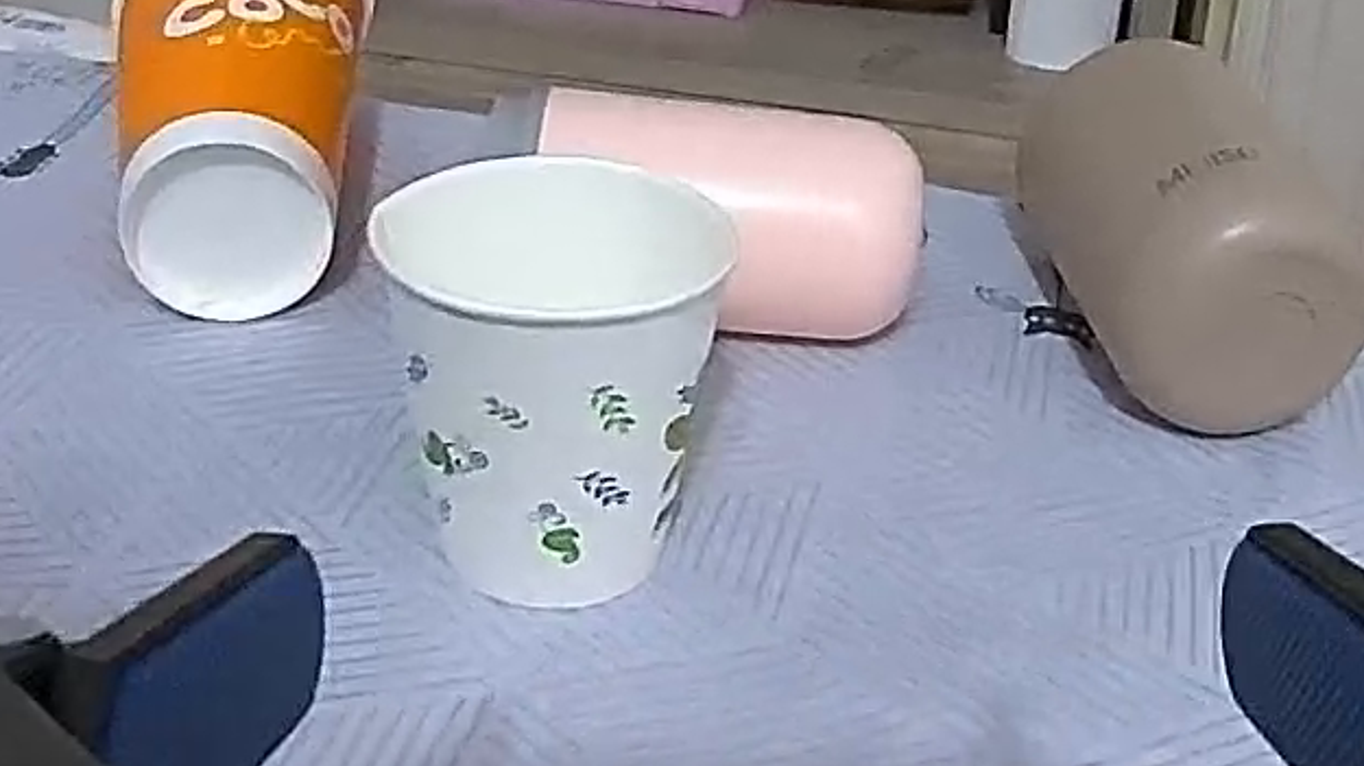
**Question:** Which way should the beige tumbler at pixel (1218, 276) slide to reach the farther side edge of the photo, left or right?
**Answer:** Left.

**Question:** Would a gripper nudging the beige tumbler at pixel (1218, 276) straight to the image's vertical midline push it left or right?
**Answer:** Left.

